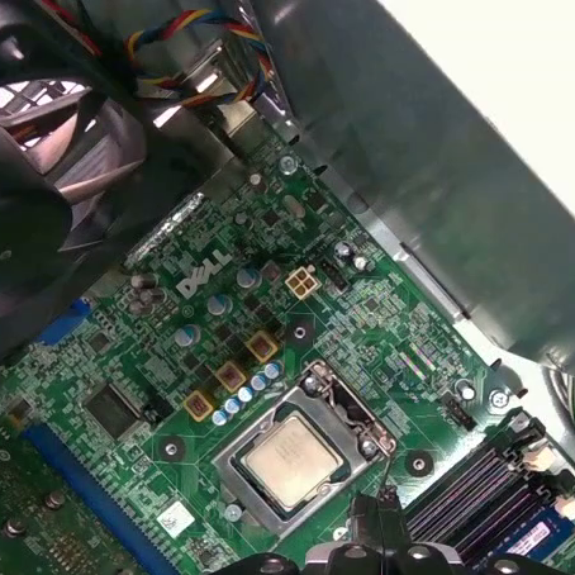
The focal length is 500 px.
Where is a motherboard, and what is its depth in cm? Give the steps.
Position in the image: (257, 370)
Edges: (115, 535), (406, 275)
Size in pixels = √((406 - 115)² + (535 - 275)²) = 390 px
Actual size ≈ 16.3 cm
Distance from the camera = focal length · actual size / size in pixels = 500 · 16.3 / 390 = 20.9 cm
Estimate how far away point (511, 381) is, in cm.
22.2
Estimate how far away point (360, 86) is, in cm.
10.5
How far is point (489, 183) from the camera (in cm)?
8.6
